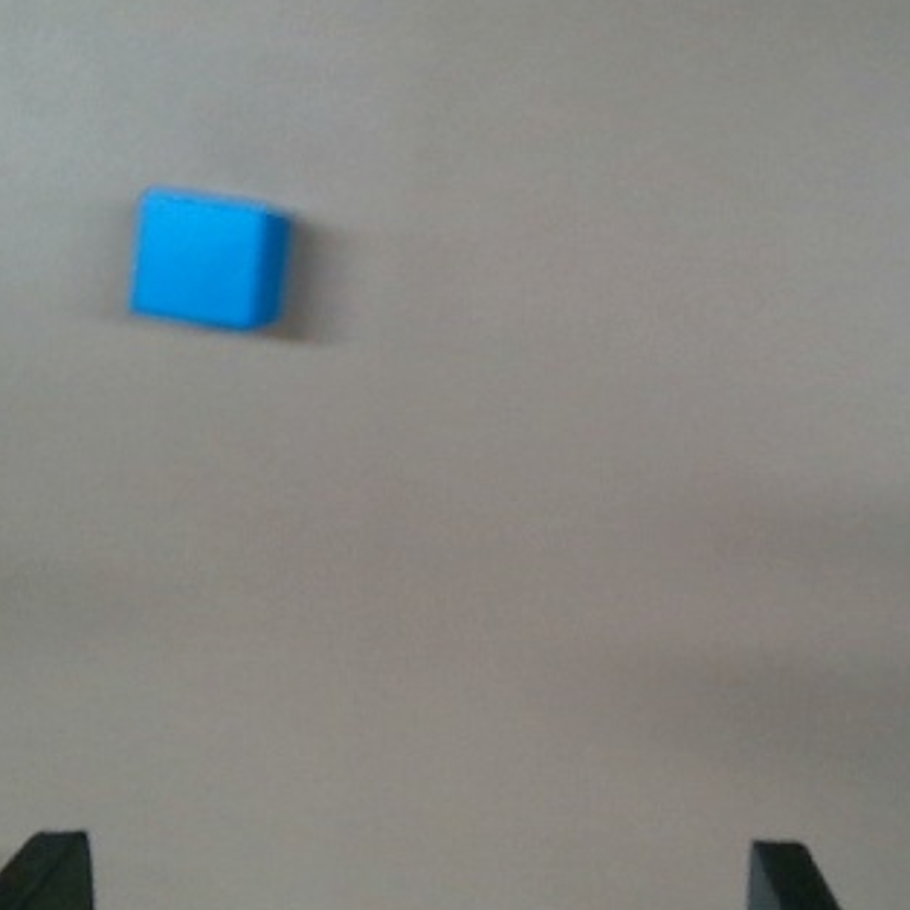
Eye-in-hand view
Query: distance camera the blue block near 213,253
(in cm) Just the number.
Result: 42.9
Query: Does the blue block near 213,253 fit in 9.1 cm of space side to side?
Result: yes
